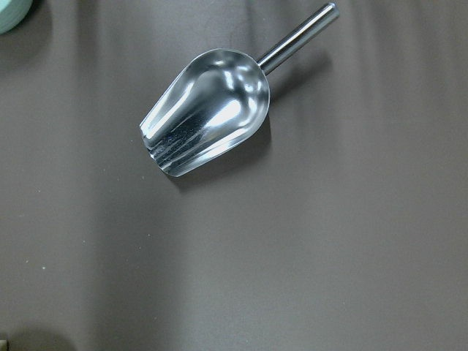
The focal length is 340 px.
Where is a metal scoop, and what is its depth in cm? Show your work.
Location: (213, 106)
Edge pixels: (212, 50), (267, 106)
Apparent size = sqrt((267 - 212)^2 + (106 - 50)^2) = 78 px
Physical size ≈ 7.9 cm
Distance from the camera = focal length * physical size / apparent size = 340 * 7.9 / 78 = 34.4 cm
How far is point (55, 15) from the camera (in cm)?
38.7
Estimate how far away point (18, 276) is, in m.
0.360
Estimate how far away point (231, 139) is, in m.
0.342
